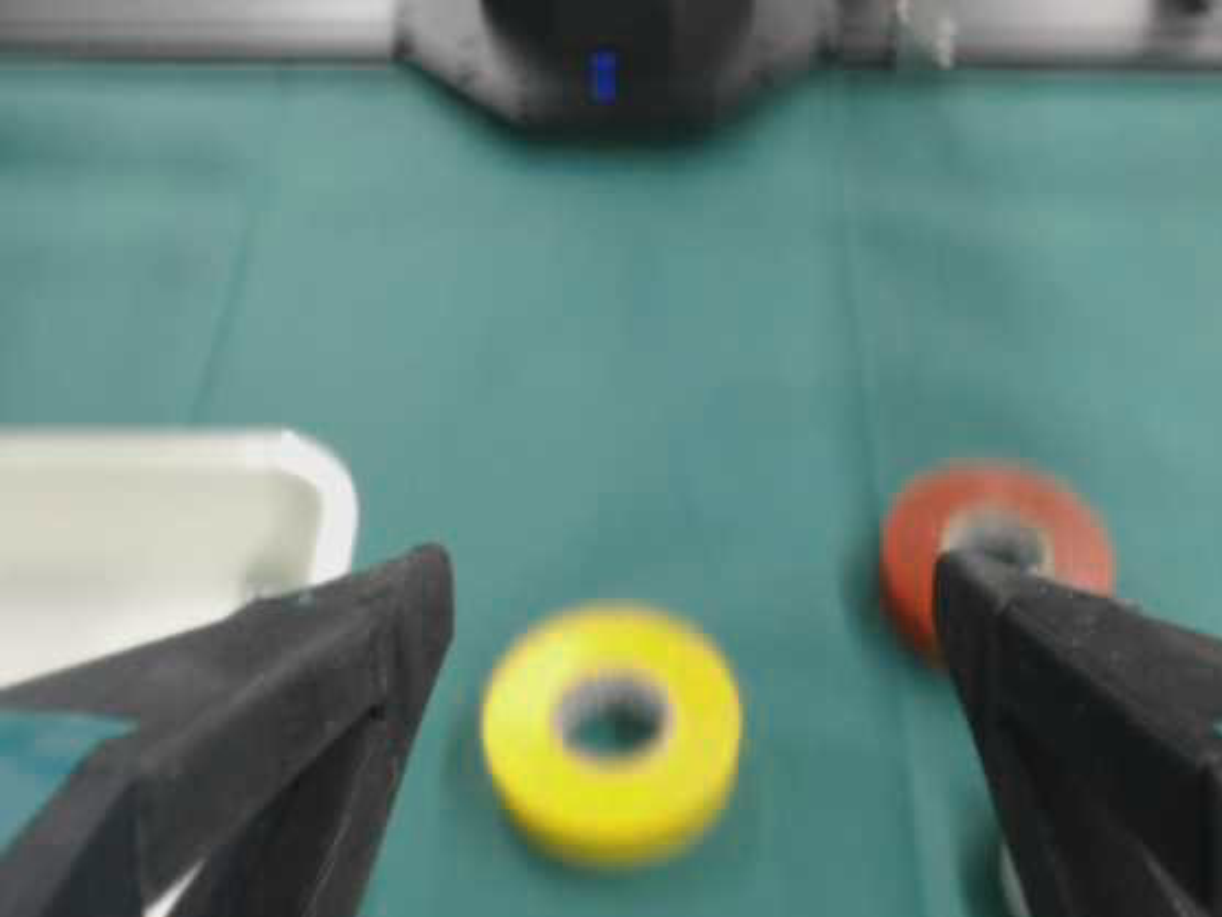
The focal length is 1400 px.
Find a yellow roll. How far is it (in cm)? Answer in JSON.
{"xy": [638, 808], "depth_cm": 39.0}
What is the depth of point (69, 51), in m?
0.654
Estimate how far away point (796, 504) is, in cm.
48.7
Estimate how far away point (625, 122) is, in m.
0.617
